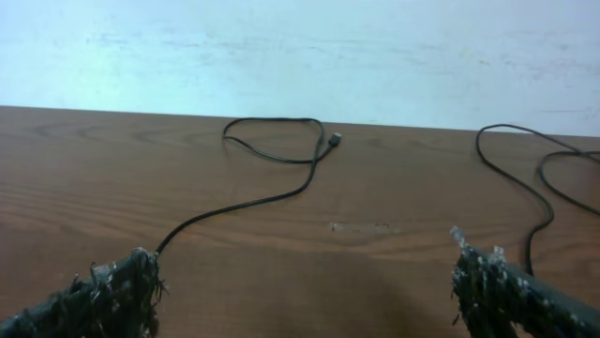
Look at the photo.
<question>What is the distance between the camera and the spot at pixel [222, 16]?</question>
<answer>It's 21.0 in away.</answer>
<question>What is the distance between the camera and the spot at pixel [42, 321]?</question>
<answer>It's 2.4 in away.</answer>
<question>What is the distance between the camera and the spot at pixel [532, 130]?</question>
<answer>It's 23.3 in away.</answer>
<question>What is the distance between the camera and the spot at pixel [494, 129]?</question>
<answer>It's 23.5 in away.</answer>
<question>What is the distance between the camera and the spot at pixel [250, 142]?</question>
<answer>It's 21.2 in away.</answer>
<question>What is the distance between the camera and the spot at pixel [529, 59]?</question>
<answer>It's 20.8 in away.</answer>
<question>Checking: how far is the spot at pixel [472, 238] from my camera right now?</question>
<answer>13.5 in or so.</answer>
